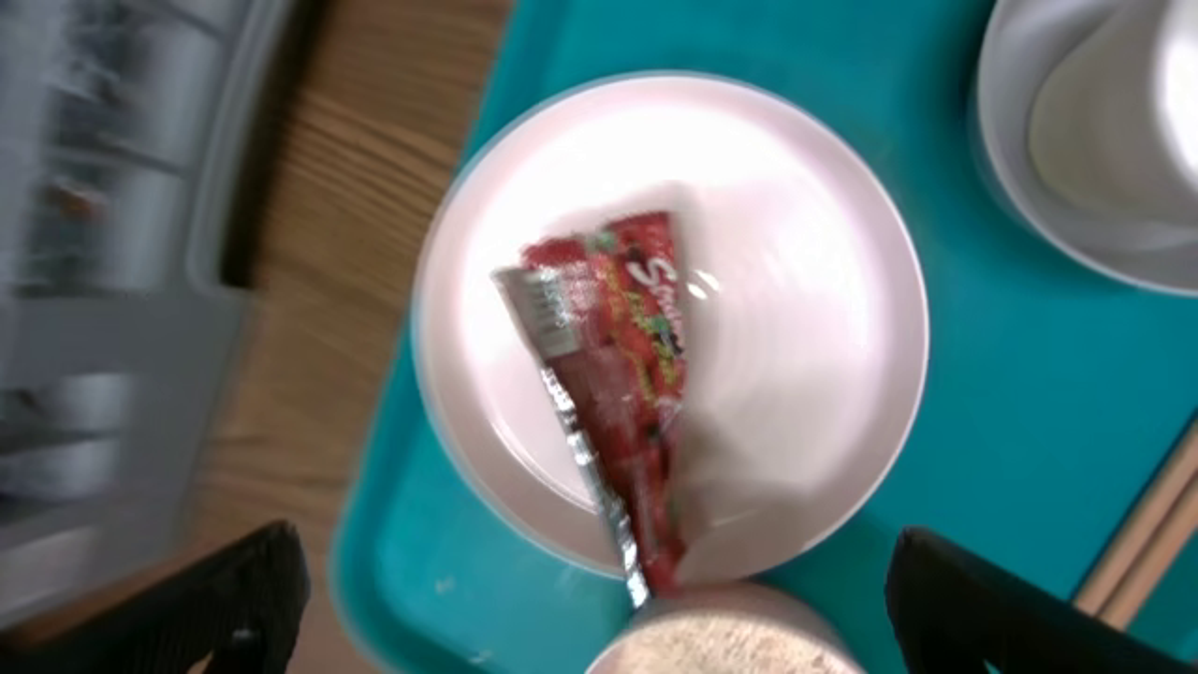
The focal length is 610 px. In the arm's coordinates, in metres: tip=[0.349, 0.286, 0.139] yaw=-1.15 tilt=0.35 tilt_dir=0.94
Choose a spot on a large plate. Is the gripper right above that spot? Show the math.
Large plate: at (805, 337)
Where the gripper would land: (657, 392)
Error right in the picture ≈ 0.053 m
Error up in the picture ≈ 0.017 m
Picture right, in the arm's axes = (cos(yaw), sin(yaw)) = (cos(-1.15), sin(-1.15)) = (0.408, -0.913)
Picture up, in the arm's axes = (-sin(yaw), cos(yaw)) = (0.913, 0.408)
Move = error right · picture right + error up · picture up = 0.053 · (0.408, -0.913) + 0.017 · (0.913, 0.408) = (0.037, -0.041) m
New position = tip + move = (0.349, 0.286) + (0.037, -0.041) = (0.386, 0.245) m
Distance to move = √(0.037² + (-0.041)²) = 0.055 m
Lined up (within 0.02 m)? 0.055 ≥ 0.02, so no
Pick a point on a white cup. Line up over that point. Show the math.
White cup: at (1142, 94)
Where the gripper would land: (657, 392)
Error right in the picture ≈ 0.106 m
Error up in the picture ≈ 0.082 m
Picture right, in the arm's axes = (cos(yaw), sin(yaw)) = (cos(-1.15), sin(-1.15)) = (0.408, -0.913)
Picture up, in the arm's axes = (-sin(yaw), cos(yaw)) = (0.913, 0.408)
Move = error right · picture right + error up · picture up = 0.106 · (0.408, -0.913) + 0.082 · (0.913, 0.408) = (0.118, -0.063) m
New position = tip + move = (0.349, 0.286) + (0.118, -0.063) = (0.467, 0.223) m
Distance to move = √(0.118² + (-0.063)²) = 0.134 m
Lined up before moving (within 0.02 m)? 0.134 ≥ 0.02, so no
